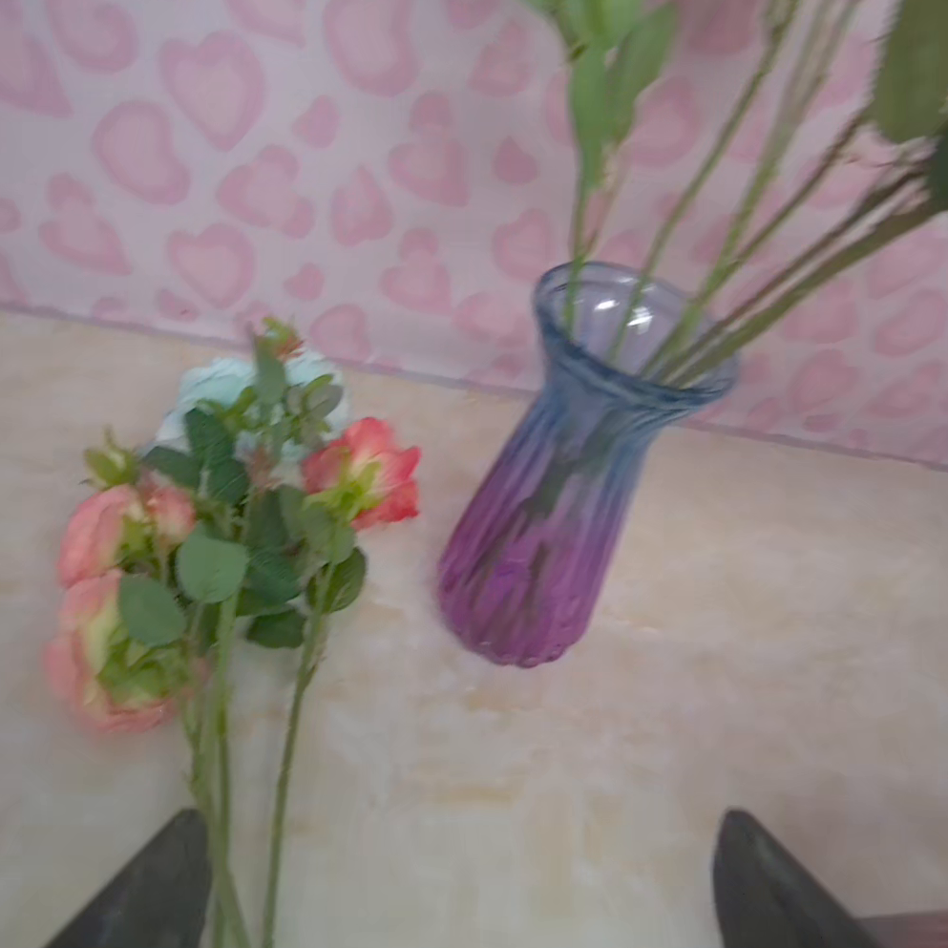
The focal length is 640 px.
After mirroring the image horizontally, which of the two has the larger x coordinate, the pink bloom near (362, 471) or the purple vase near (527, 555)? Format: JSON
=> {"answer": "the pink bloom"}
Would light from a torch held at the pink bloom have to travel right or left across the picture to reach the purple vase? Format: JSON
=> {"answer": "right"}
